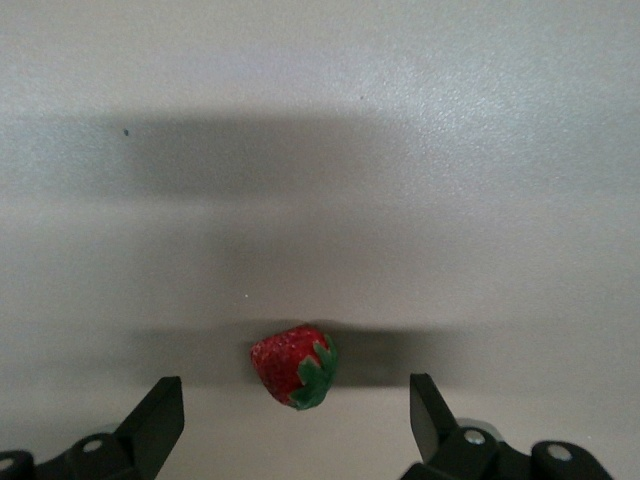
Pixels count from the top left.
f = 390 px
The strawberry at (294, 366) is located 1.7 centimeters from the end effector's fingertips.
